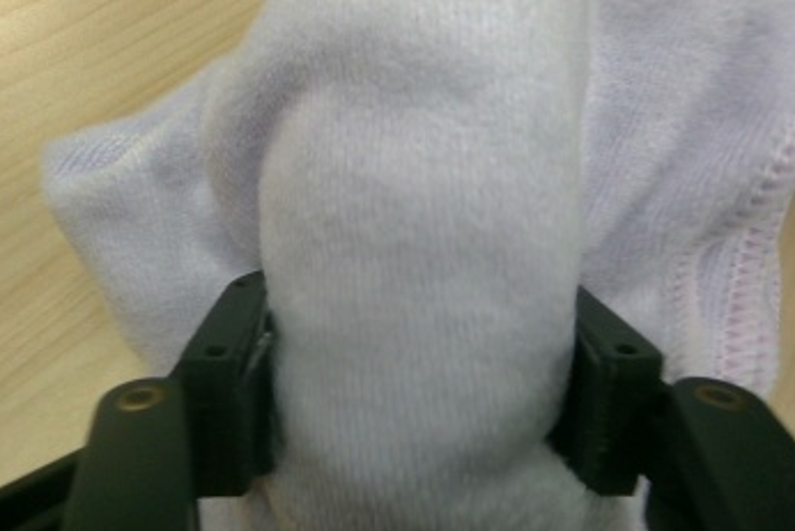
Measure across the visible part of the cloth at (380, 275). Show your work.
Physical span ≈ 16.4 cm
Opposite edges: (97, 275), (777, 275)
Apparent span = 777 - 97 = 680 px
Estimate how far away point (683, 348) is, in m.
0.12
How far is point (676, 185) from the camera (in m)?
0.12
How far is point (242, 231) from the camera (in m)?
0.10
